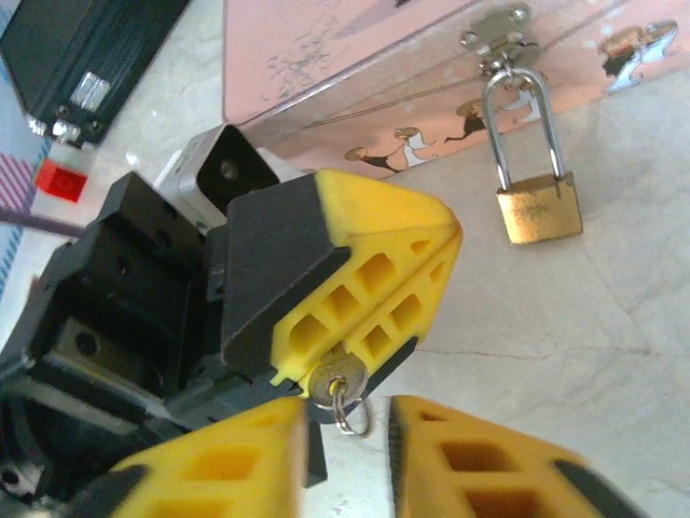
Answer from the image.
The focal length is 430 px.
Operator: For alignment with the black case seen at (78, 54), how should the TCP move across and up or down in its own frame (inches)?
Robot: left by 9.6 inches, up by 2.8 inches
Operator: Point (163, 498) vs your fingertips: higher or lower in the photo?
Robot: lower
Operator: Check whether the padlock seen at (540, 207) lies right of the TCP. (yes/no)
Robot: yes
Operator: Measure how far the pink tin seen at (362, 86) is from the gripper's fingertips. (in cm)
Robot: 12.7 centimeters
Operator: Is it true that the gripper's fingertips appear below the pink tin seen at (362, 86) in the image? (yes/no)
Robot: yes
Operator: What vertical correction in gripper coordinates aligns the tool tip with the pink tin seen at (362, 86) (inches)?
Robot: up by 2.4 inches
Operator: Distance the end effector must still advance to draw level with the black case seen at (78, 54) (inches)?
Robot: 14.2 inches
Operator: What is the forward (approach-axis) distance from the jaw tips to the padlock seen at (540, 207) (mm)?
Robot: 99 millimeters
